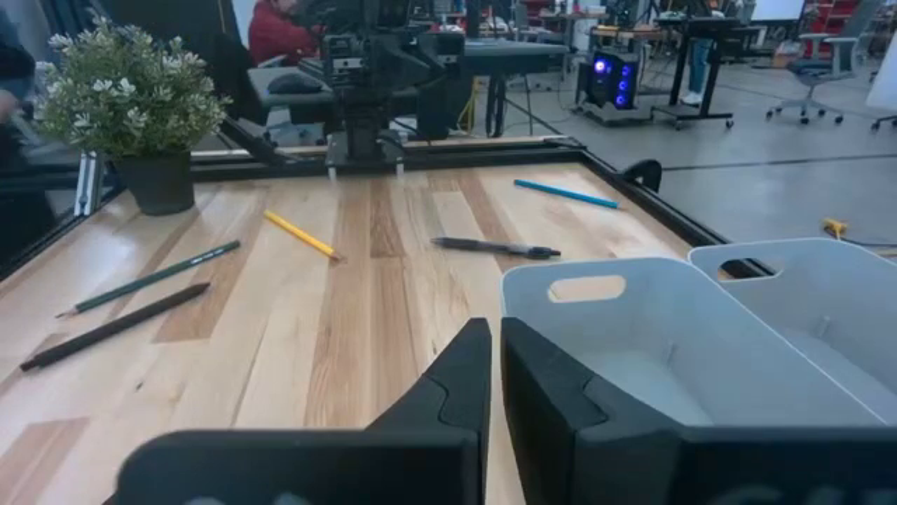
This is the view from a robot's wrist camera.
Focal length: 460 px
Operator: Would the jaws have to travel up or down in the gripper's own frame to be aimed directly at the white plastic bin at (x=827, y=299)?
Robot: Down.
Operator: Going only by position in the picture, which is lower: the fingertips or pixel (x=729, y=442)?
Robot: Pixel (x=729, y=442).
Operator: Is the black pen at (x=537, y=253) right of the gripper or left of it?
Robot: Right.
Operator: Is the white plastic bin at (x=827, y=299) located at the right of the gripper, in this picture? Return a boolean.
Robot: True
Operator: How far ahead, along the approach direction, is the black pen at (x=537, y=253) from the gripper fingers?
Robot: Roughly 36.3 cm.
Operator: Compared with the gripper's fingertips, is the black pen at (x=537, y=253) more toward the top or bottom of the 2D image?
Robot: Top.
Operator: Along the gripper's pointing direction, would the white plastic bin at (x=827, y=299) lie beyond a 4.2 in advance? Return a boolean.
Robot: True
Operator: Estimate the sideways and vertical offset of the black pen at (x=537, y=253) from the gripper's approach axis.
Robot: 8.3 cm to the right, 11.5 cm down.
